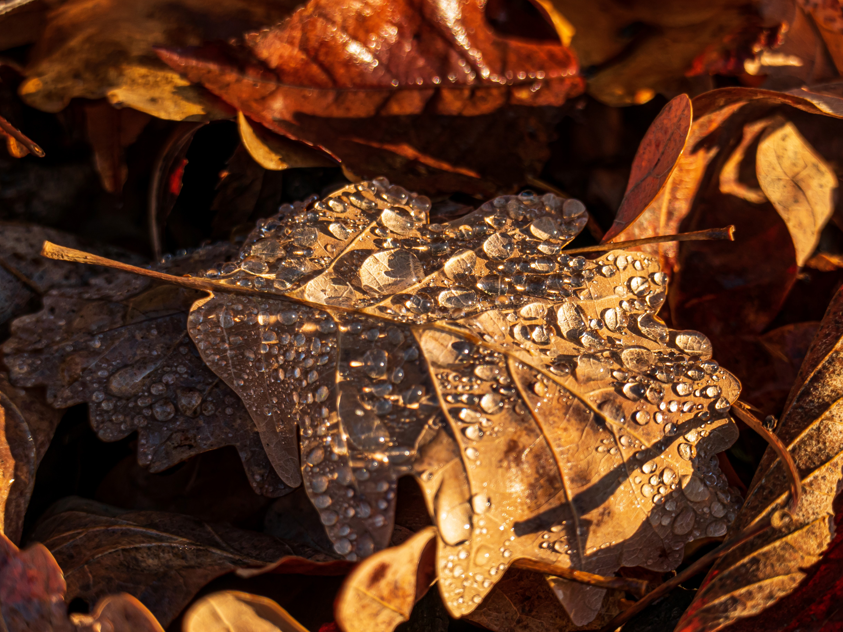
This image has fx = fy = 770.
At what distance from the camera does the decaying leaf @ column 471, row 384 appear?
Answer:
around 10.0 cm
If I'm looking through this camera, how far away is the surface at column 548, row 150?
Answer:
around 14.4 cm
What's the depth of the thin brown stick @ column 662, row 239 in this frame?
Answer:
around 11.4 cm
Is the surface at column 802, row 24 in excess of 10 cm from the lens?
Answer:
yes
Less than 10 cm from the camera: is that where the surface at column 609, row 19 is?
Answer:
no
